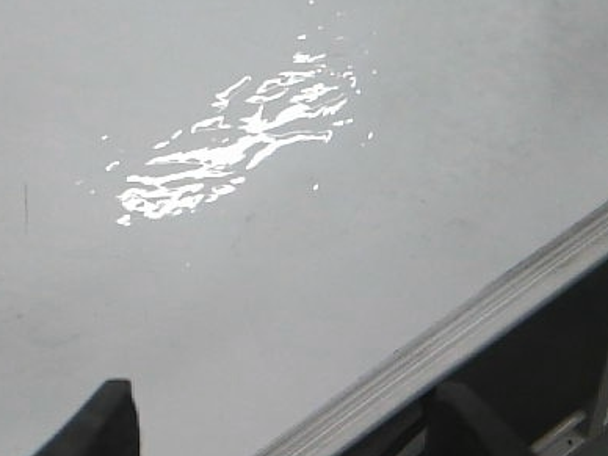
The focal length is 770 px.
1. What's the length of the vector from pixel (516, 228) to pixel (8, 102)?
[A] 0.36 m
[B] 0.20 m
B
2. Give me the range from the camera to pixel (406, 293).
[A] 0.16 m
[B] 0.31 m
B
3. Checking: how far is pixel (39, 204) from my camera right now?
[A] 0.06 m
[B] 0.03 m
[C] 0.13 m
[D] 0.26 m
D
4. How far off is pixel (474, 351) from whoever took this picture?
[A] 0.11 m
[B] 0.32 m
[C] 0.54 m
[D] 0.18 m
B
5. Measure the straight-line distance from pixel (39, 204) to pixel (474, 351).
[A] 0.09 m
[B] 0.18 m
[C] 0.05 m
B
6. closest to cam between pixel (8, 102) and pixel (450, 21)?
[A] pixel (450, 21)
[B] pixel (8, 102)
B
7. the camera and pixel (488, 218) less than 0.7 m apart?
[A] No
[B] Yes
B
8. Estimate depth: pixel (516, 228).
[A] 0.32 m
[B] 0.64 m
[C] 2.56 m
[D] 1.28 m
A
